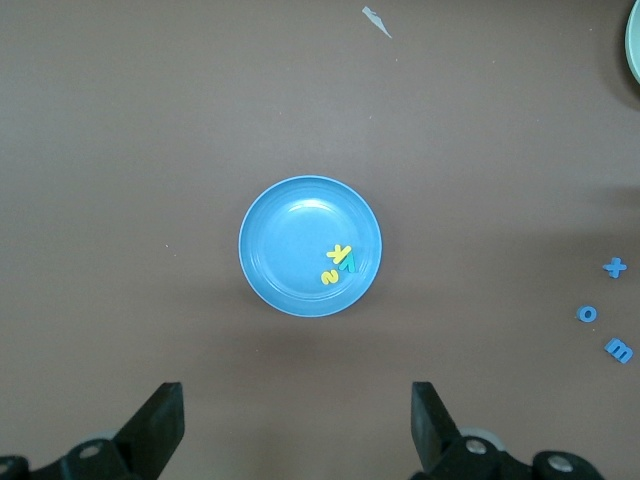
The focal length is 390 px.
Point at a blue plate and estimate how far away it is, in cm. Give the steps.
Pixel: (301, 227)
Endpoints: (239, 246), (381, 246)
Apparent size = 381 − 239 = 142 px
Physical size ≈ 19.5 cm
Depth = focal length × physical size / apparent size = 390 × 19.5 / 142 = 53.6 cm
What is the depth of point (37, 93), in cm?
53.3
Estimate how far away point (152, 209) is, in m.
0.552
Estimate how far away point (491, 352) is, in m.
0.578
